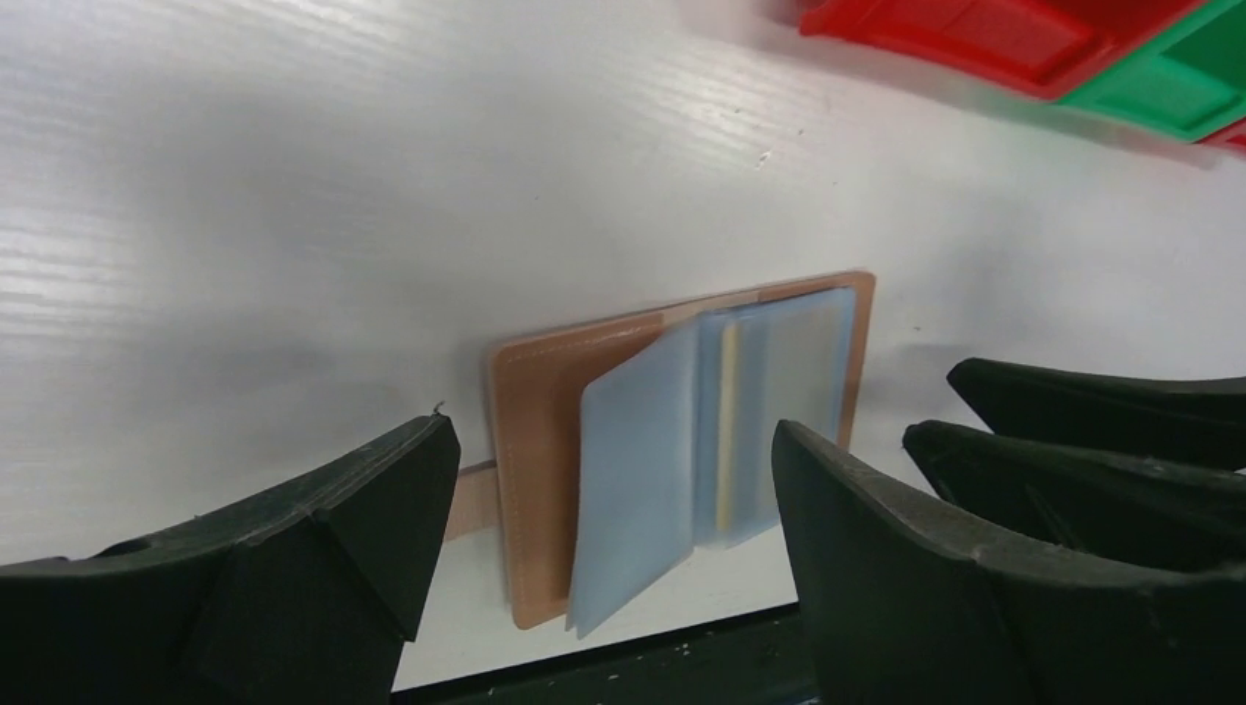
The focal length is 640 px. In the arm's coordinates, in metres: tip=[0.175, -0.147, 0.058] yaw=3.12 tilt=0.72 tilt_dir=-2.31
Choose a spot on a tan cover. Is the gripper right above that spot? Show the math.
Tan cover: at (542, 367)
Spot straight below the gripper: (535, 363)
Offset right in the picture ≈ 0.003 m
Offset up in the picture ≈ -0.002 m
Picture right, in the arm's axes = (cos(yaw), sin(yaw)) = (cos(3.12), sin(3.12)) = (-1.000, 0.022)
Picture up, in the arm's axes = (-sin(yaw), cos(yaw)) = (-0.022, -1.000)
Move = offset right · picture right + offset up · picture up = 0.003 · (-1.000, 0.022) + (-0.002) · (-0.022, -1.000) = (-0.003, 0.002) m
New position = tip + move = (0.175, -0.147) + (-0.003, 0.002) = (0.172, -0.145) m
Length of the move = √((-0.003)² + 0.002²) = 0.004 m
Lined up (within 0.02 m)? 0.004 < 0.02, so yes
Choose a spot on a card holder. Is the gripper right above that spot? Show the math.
Card holder: at (745, 367)
Spot straight below the gripper: (535, 363)
Offset right in the picture ≈ 0.076 m
Offset up in the picture ≈ -0.014 m
Picture right, in the arm's axes = (cos(yaw), sin(yaw)) = (cos(3.12), sin(3.12)) = (-1.000, 0.022)
Picture up, in the arm's axes = (-sin(yaw), cos(yaw)) = (-0.022, -1.000)
Move = offset right · picture right + offset up · picture up = 0.076 · (-1.000, 0.022) + (-0.014) · (-0.022, -1.000) = (-0.076, 0.016) m
New position = tip + move = (0.175, -0.147) + (-0.076, 0.016) = (0.099, -0.131) m
Length of the move = √((-0.076)² + 0.016²) = 0.078 m
Lined up (within 0.02 m)? 0.078 ≥ 0.02, so no
